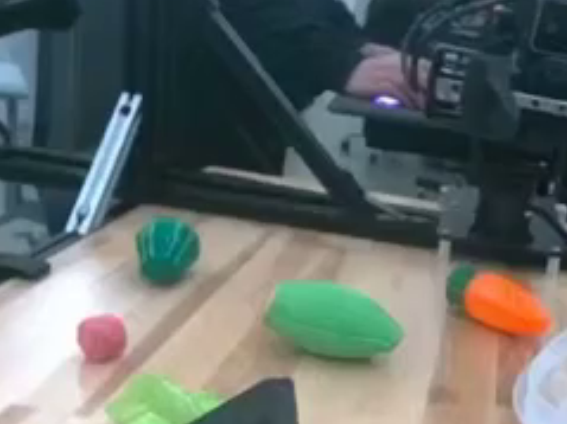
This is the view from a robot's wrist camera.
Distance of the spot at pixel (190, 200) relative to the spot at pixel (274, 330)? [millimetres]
It comes to 289 mm.
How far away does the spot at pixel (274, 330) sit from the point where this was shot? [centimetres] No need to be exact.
56 cm from the camera.
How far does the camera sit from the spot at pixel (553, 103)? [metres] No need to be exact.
The depth is 0.55 m.
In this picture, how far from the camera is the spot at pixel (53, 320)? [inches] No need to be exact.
The camera is 22 in from the spot at pixel (53, 320).
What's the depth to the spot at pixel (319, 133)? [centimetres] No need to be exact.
It's about 79 cm away.
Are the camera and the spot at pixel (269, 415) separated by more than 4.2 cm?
Yes
